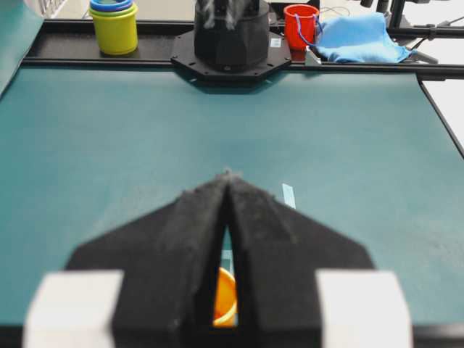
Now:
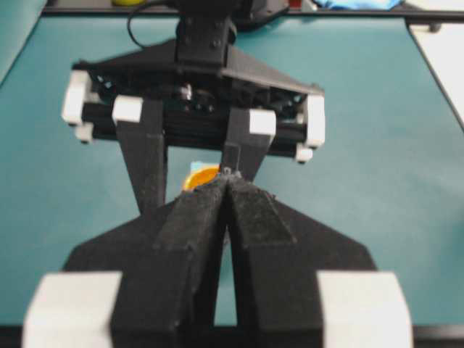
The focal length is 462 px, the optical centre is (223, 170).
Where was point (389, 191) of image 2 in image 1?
[415, 287]
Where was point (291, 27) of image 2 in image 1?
[292, 82]
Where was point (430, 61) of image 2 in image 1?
[447, 122]
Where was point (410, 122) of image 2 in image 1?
[432, 197]
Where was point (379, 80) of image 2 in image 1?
[393, 145]
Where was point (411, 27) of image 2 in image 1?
[423, 83]
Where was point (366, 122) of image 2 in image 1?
[382, 195]
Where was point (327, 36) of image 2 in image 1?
[333, 93]
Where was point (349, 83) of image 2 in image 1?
[360, 148]
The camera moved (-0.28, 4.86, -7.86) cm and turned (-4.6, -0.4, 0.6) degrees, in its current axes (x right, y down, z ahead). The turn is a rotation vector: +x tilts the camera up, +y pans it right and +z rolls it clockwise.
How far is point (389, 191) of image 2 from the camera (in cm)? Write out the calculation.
In image 1: (415, 287)
Lens distortion: small
Without the rotation = (415, 287) rotated by (4.6, 0.4, -0.6) degrees = (417, 247)
Parallax in y = 247 − 191 = 56 px
Pixels from centre = 247 − 170 = 77 px
Depth = (focal length × move down − pixels from centre × move ahead) ÷ parallax = (462 × 4.86 − 77 × (-7.86)) ÷ 56 = (2245.32 − (-605.22)) ÷ 56 = 2850.54 ÷ 56 = 50.9 cm
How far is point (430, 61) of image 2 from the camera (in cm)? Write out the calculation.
In image 1: (447, 122)
Lens distortion: small
Without the rotation = (447, 122) rotated by (4.6, 0.4, -0.6) degrees = (453, 81)
Parallax in x = 453 − 430 = 23 px
Pixels from centre = 453 − 223 = 230 px
Depth = (focal length × move right − pixels from centre × move ahead) ÷ parallax = (462 × (-0.28) − 230 × (-7.86)) ÷ 23 = (-129.36 − (-1807.8)) ÷ 23 = 1678.44 ÷ 23 = 73.0 cm
